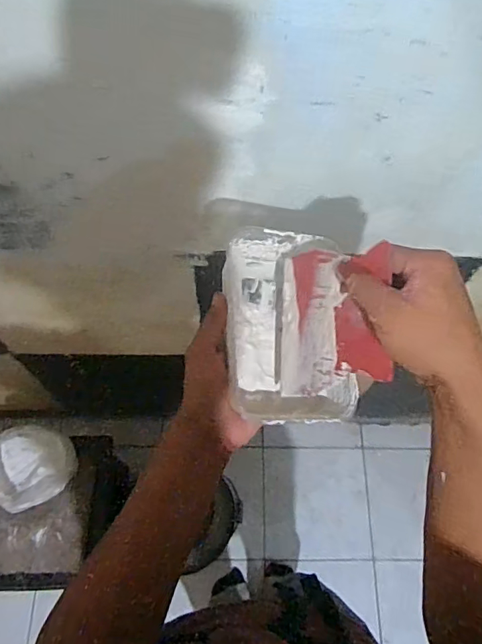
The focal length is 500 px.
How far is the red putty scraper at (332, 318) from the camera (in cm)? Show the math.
Edges: (318, 249), (318, 392)
Physical span ~ 11.6 cm
Apparent span = 392 - 249 = 143 px
Distance = focal length * physical span / apparent span = 500 * 11.6 / 143 = 40.6 cm
